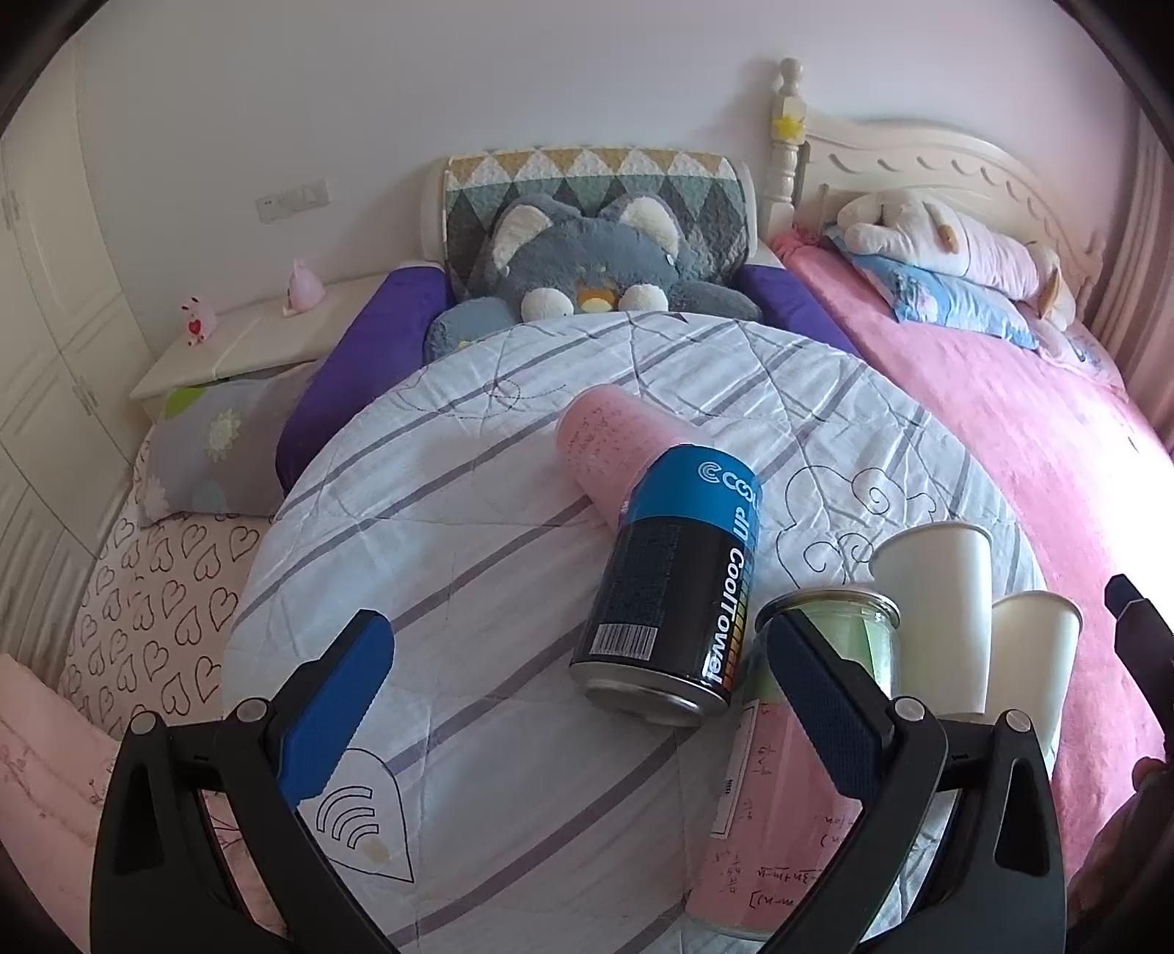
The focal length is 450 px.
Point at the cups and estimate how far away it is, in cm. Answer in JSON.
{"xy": [936, 587], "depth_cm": 15.1}
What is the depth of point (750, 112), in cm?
78.1
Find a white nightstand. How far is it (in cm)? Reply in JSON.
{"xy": [243, 344], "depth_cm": 95.4}
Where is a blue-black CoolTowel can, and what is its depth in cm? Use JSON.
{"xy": [676, 579], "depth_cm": 16.3}
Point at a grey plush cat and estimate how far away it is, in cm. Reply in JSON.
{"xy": [579, 271], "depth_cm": 78.4}
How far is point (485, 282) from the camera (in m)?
0.850
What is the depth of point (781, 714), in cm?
13.1
